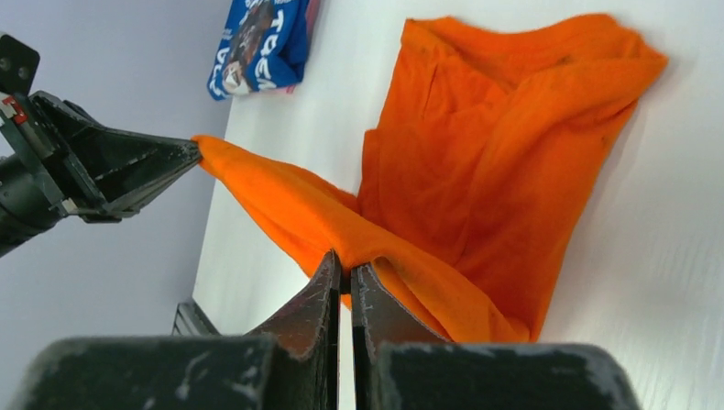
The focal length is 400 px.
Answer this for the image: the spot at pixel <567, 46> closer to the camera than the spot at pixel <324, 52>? Yes
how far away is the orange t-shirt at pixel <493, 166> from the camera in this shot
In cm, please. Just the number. 24.7
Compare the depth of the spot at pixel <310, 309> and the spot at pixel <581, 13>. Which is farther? spot at pixel <581, 13>
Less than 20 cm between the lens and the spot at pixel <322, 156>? No
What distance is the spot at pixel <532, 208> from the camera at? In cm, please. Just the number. 23.4
